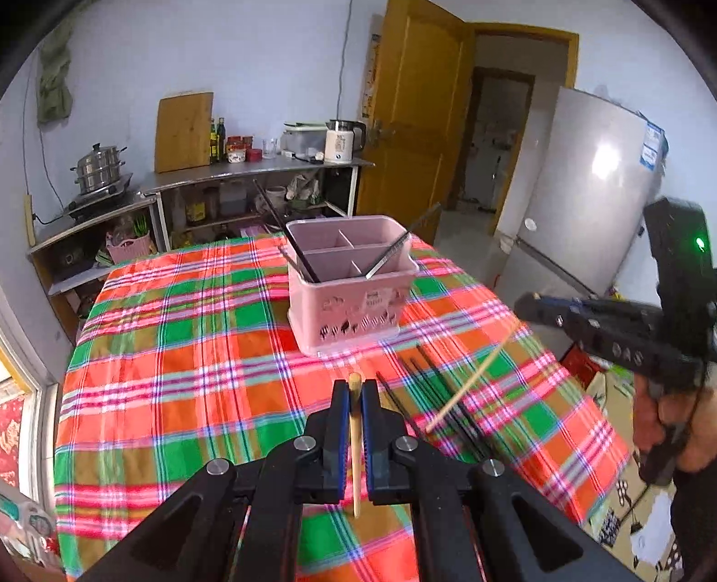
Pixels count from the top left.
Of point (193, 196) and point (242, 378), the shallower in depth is point (242, 378).
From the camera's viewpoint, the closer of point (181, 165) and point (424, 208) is point (181, 165).
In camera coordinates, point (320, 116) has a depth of 1.56 meters.
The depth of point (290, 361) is 0.33 meters.
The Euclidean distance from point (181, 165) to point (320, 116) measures 0.91 meters.
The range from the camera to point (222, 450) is 0.22 meters.
